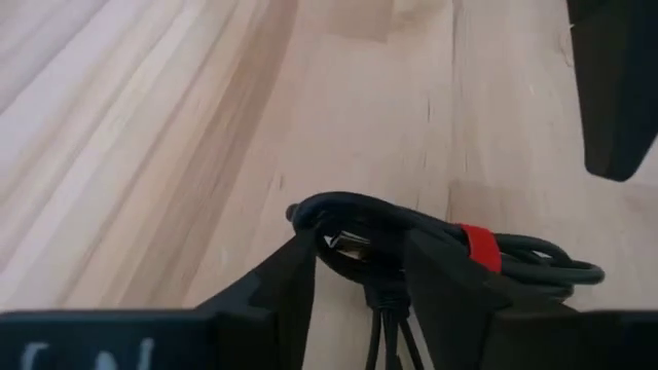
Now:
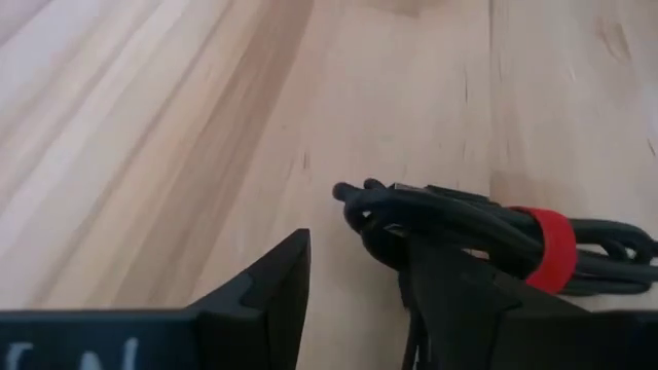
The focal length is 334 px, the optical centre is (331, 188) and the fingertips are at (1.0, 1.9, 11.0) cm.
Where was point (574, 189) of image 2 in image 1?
[527, 196]
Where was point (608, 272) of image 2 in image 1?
[540, 276]
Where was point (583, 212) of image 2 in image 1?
[535, 217]
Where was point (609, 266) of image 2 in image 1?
[540, 271]
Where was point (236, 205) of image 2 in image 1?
[221, 223]
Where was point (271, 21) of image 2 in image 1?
[253, 54]
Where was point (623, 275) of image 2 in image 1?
[553, 279]
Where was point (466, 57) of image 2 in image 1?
[429, 78]
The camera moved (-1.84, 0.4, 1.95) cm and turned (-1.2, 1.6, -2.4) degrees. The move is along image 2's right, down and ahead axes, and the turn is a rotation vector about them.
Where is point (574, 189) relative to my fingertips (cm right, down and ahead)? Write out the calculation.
In image 1: (527, 196)
Lens distortion: small
Corrected for the turn = (527, 196) rotated by (1.2, -1.6, 2.4) degrees = (514, 197)
Disparity in x = 514 - 574 = -60 px
Pixels from centre = 514 - 331 = 183 px
Depth = (focal length · move right - pixels from centre · move ahead) / disparity = (334 · (-1.84) - 183 · 1.95) / (-60) = (-614.56 - 356.85) / (-60) = -971.41 / (-60) = 16.2 cm
Right of the camera = (x - centre x) · depth / focal length = (574 - 331) · 16.2 / 334 = 11.8 cm
Down from the camera = (y - centre y) · depth / focal length = (189 - 188) · 16.2 / 334 = 0.0 cm
Offset = (right, down, depth) - fingertips = (11.8, 0.0, 16.2) - (1.0, 1.9, 11.0) = (10.8, -1.9, 5.2) cm
Between the fingers? no
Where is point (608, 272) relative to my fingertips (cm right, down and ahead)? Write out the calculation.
In image 1: (540, 276)
Lens distortion: small
Corrected for the turn = (540, 276) rotated by (1.2, -1.6, 2.4) degrees = (523, 275)
Disparity in x = 523 - 608 = -85 px
Pixels from centre = 523 - 331 = 192 px
Depth = (focal length · move right - pixels from centre · move ahead) / disparity = (334 · (-1.84) - 192 · 1.95) / (-85) = (-614.56 - 374.4) / (-85) = -988.96 / (-85) = 11.6 cm
Right of the camera = (x - centre x) · depth / focal length = (608 - 331) · 11.6 / 334 = 9.6 cm
Down from the camera = (y - centre y) · depth / focal length = (272 - 188) · 11.6 / 334 = 2.9 cm
Offset = (right, down, depth) - fingertips = (9.6, 2.9, 11.6) - (1.0, 1.9, 11.0) = (8.6, 1.0, 0.6) cm
Between the fingers? no
